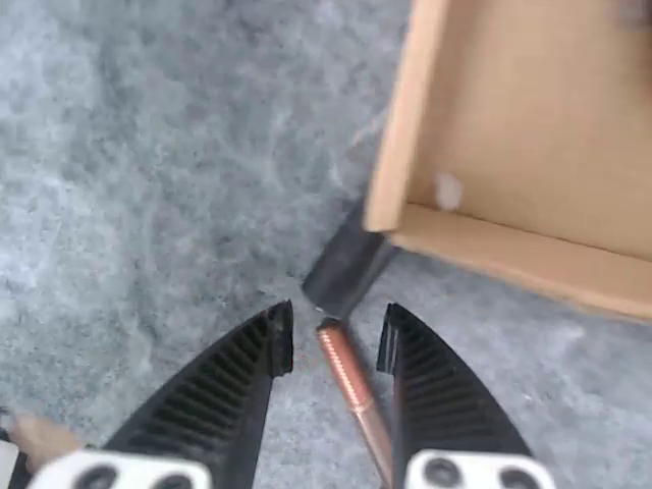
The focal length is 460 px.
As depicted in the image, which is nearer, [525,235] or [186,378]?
[186,378]

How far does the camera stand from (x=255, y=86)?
0.468 ft

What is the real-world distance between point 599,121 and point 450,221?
50mm

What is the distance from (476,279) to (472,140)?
0.04 meters

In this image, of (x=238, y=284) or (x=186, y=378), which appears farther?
(x=238, y=284)

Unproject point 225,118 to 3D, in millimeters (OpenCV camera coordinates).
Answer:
(-31, -39, 147)

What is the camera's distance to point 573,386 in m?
0.16

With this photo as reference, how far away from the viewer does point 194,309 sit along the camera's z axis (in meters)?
0.17

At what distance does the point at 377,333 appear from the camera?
16.1 centimetres

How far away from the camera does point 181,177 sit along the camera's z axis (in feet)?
0.50

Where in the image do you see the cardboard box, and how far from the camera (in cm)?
(392,133), 9.9 cm

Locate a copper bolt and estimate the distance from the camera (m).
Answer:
[351, 391], 0.158 m

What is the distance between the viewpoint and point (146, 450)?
7.8cm

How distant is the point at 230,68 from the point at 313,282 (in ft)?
0.23

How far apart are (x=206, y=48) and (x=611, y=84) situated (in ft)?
0.39

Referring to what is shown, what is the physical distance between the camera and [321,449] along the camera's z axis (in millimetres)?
176

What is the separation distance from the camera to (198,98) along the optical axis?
0.15m

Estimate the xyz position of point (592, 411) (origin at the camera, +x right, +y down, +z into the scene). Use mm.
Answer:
(92, 58, 157)

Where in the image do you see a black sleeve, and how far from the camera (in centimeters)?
(346, 267), 14.3 centimeters
